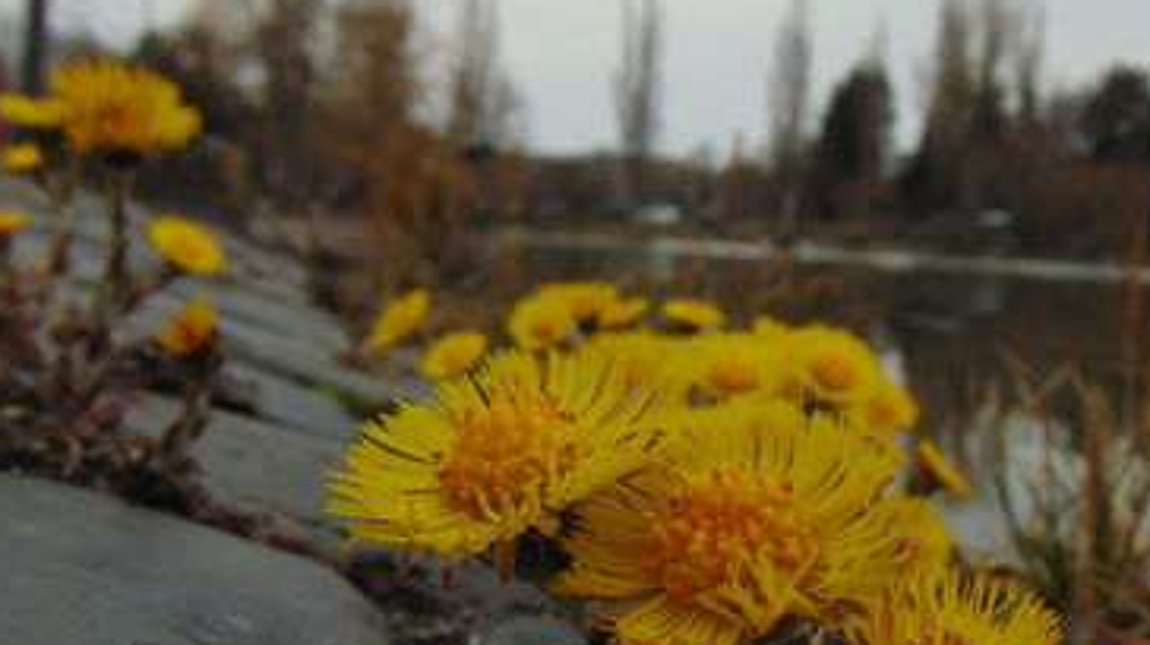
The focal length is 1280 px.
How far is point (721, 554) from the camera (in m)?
0.10
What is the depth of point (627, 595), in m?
0.10
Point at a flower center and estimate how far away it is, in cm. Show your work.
Position in the image: (731, 539)
Endpoints: (652, 545), (813, 532)
Span in pixels = √((813 - 652)² + (545 - 532)²) = 162 px
True span ≈ 1.3 cm
Depth = focal length · true span / span in pixels = 1280 · 1.3 / 162 = 10.3 cm
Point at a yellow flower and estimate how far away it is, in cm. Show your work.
Position in the image: (731, 532)
Endpoints: (560, 592), (889, 460)
Span in pixels = √((889 - 560)² + (592 - 460)²) = 354 px
True span ≈ 2.9 cm
Depth = focal length · true span / span in pixels = 1280 · 2.9 / 354 = 10.5 cm
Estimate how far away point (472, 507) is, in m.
0.11
